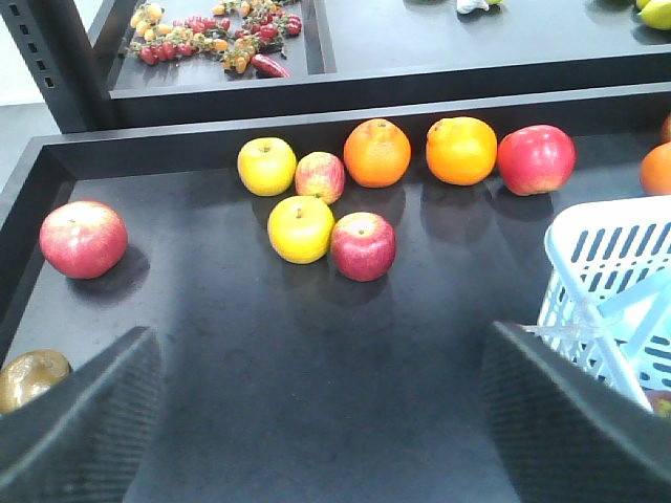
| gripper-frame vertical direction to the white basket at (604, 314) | down |
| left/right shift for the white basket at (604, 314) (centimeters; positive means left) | -21.1 |
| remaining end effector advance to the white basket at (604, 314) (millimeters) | 229 |
